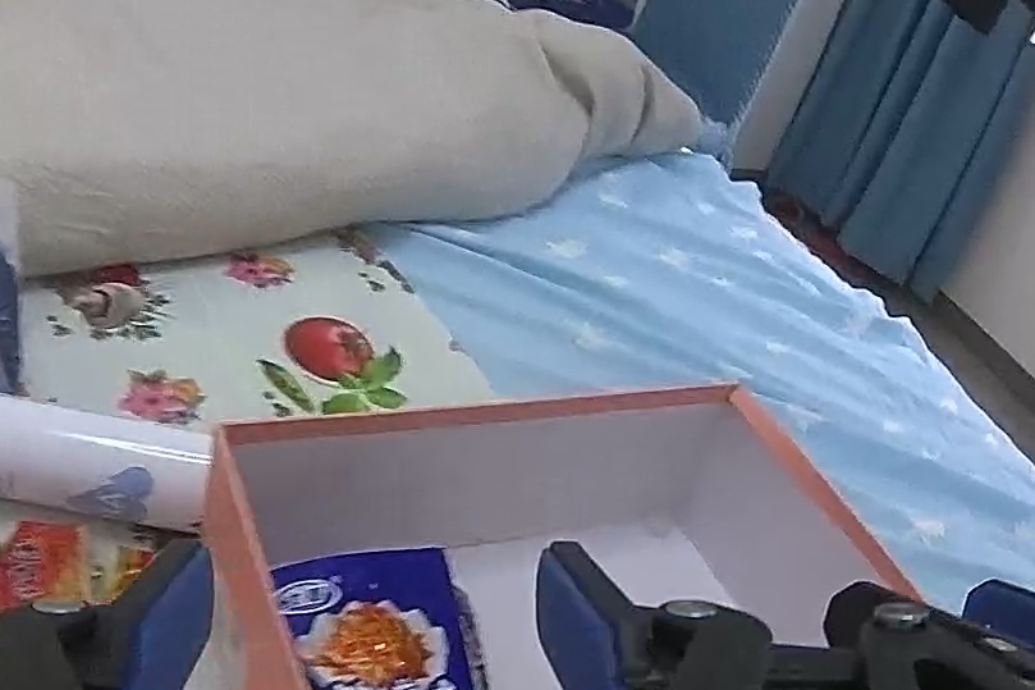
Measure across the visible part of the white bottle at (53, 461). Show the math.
Physical span ≈ 5.6 cm
Edge pixels: (45, 505), (64, 408)
Span in pixels = √((64 - 45)² + (505 - 408)²) = 99 px
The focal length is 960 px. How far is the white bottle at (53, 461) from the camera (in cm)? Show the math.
Distance = focal length × physical span / span in pixels = 960 × 5.6 / 99 = 54.3 cm
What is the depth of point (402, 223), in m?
0.870
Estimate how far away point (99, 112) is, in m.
0.752
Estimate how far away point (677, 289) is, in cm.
90.3
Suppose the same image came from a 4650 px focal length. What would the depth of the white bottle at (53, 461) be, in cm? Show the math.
Distance = focal length × physical span / span in pixels = 4650 × 5.6 / 99 = 263.0 cm
